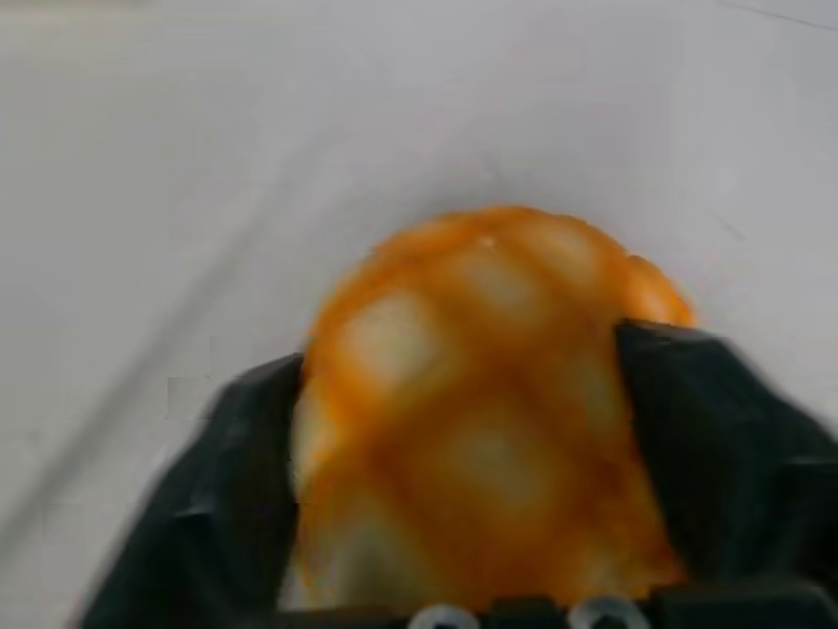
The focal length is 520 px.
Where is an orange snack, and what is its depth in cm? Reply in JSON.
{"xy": [469, 472], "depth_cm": 7.3}
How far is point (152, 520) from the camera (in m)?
0.062
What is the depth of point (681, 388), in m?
0.073
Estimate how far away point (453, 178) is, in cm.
13.3
